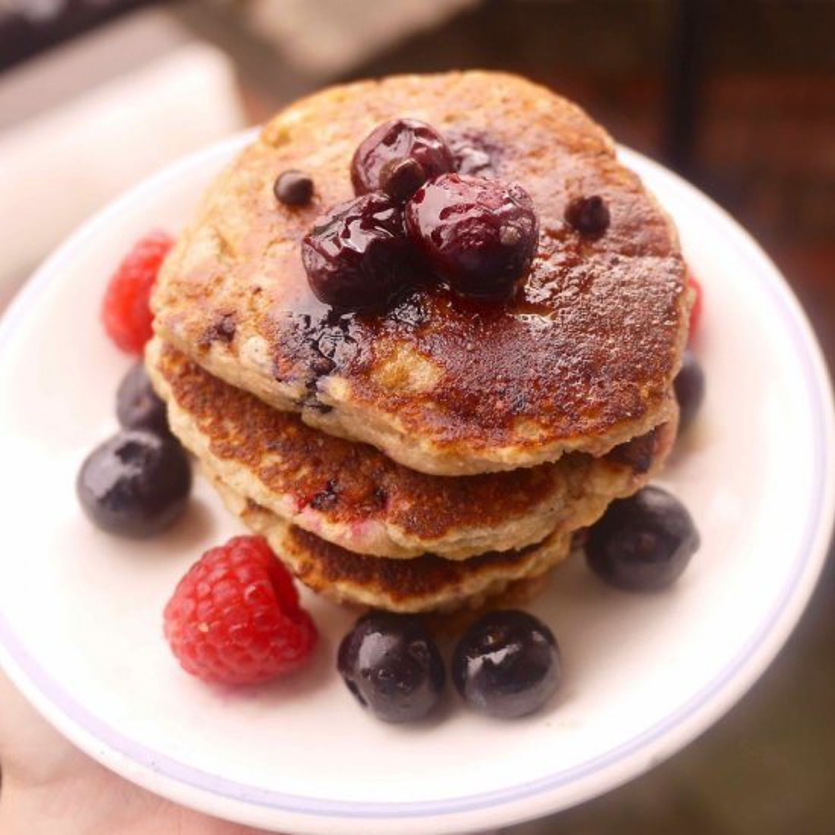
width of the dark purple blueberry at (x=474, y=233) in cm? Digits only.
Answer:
1.9
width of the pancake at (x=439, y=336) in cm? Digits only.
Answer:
7.9
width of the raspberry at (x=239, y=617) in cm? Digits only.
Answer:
2.1
